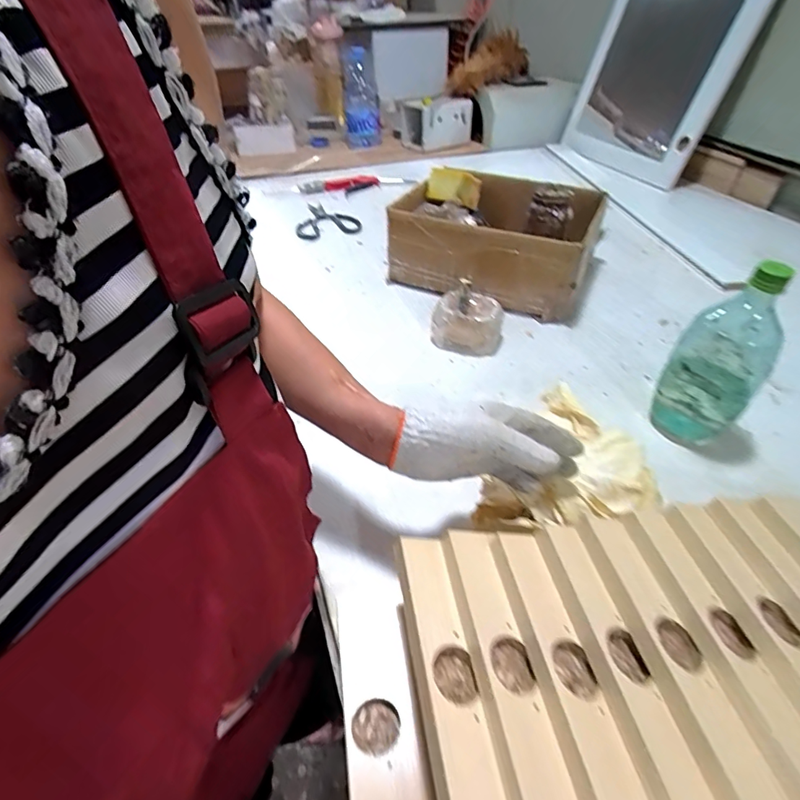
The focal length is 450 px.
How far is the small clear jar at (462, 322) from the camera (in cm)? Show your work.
Edges: (464, 278), (464, 355)
Physical size ≈ 11.3 cm
Size in pixels = 355 - 278 = 77 px
Distance = focal length × physical size / size in pixels = 450 × 11.3 / 77 = 66.0 cm
